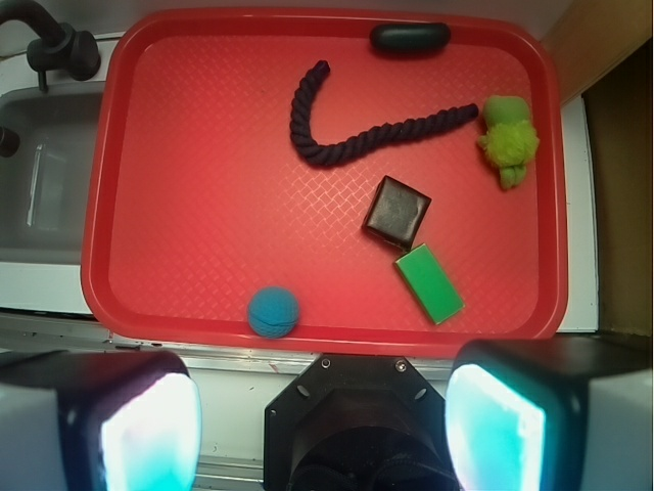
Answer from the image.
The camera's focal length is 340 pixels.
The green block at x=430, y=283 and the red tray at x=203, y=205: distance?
Approximately 0.207 m
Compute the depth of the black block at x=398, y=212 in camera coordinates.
Approximately 0.275 m
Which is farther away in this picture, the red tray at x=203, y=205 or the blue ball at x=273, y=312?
The red tray
